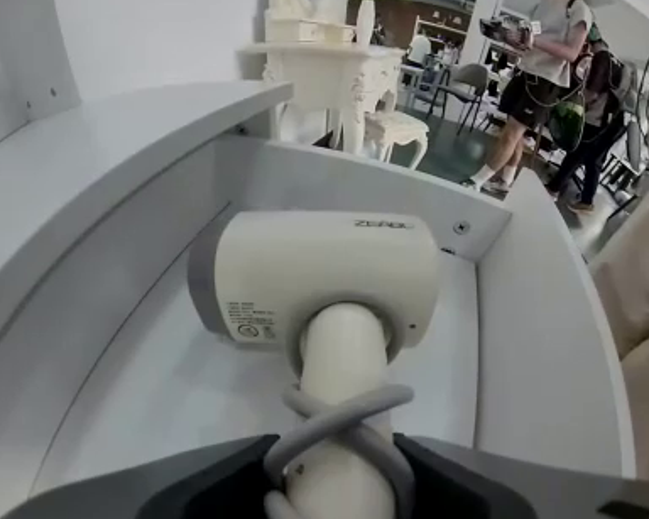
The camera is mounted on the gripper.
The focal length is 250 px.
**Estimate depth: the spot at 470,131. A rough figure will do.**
3175mm.

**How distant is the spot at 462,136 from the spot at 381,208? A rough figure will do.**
3510mm.

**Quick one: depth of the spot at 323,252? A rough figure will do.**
104mm.

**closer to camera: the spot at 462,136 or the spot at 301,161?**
The spot at 301,161.

